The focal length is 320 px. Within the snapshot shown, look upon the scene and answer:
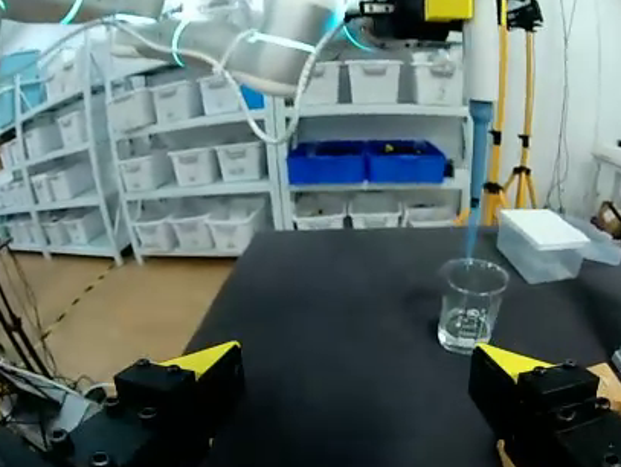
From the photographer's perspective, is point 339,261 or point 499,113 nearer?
point 339,261

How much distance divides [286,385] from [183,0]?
2.670m

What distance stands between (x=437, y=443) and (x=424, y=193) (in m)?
1.999

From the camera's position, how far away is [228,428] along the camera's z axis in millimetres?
235

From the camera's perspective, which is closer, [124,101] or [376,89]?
[376,89]

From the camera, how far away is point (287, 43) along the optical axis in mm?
377

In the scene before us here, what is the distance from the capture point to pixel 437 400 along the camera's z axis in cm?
23.8

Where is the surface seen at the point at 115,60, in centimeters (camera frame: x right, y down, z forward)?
(-136.2, -113.4, 164.0)

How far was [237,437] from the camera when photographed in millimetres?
226

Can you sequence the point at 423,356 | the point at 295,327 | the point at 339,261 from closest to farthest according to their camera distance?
the point at 423,356 → the point at 295,327 → the point at 339,261

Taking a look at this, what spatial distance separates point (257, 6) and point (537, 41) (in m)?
2.007

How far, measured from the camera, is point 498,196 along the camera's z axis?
1.505m

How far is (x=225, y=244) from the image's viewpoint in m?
1.960

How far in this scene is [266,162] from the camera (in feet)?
6.259

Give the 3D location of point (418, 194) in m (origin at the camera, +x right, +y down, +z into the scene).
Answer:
(0.714, -0.262, 2.042)

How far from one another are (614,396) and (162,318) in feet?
6.034

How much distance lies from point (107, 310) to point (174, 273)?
1.758 feet

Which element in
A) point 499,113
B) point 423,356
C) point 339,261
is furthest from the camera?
point 499,113

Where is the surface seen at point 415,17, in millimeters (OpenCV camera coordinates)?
(87, -196, 231)

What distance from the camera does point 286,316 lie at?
0.376 m

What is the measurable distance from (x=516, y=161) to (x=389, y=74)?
1.235m

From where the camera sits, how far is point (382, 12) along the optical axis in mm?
238

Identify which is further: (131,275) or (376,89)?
(131,275)
